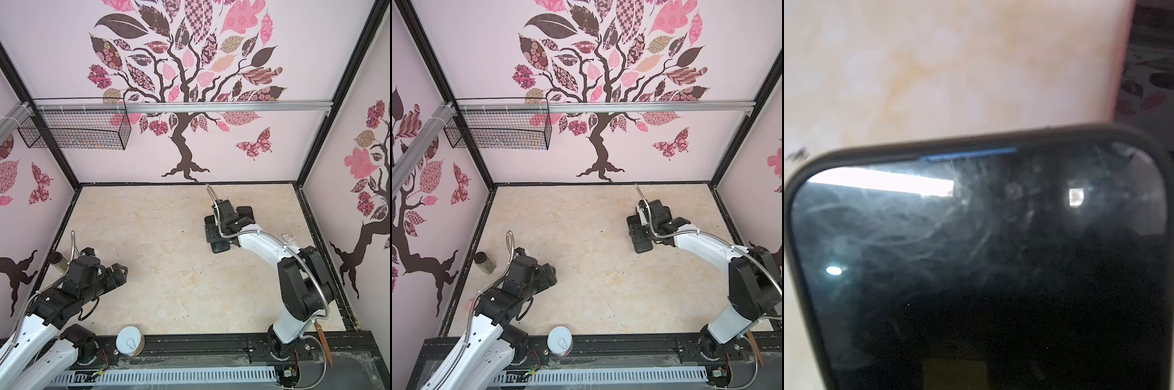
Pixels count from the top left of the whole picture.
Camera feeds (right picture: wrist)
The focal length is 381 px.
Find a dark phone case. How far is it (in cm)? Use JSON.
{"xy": [1171, 217], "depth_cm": 6.4}
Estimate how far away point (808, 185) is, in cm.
6.6
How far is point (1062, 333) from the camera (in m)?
0.070
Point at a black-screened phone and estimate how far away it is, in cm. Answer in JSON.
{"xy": [988, 300], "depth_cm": 6.9}
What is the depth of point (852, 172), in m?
0.066
